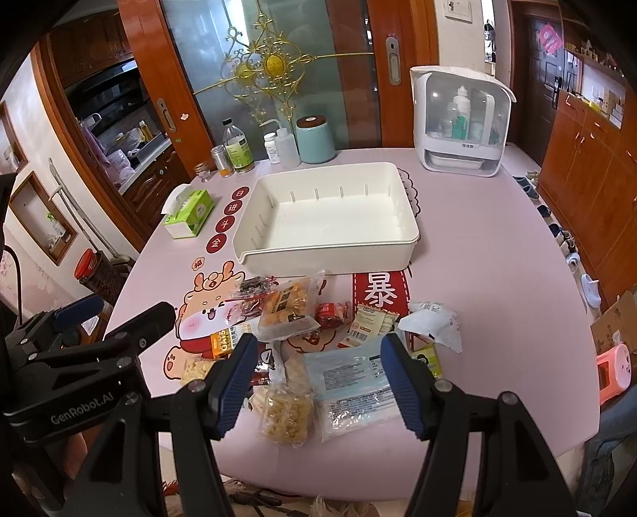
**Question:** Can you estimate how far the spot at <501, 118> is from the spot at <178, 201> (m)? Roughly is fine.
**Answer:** approximately 0.87 m

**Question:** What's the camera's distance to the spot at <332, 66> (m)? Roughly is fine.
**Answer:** approximately 0.53 m

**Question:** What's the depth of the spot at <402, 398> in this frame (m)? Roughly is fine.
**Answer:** approximately 0.08 m

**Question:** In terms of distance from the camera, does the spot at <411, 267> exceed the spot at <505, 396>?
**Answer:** yes

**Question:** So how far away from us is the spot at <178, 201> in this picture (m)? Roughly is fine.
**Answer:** approximately 0.55 m

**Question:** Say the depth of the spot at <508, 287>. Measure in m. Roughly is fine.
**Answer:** approximately 0.35 m

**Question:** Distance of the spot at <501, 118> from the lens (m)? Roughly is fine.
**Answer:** approximately 0.39 m

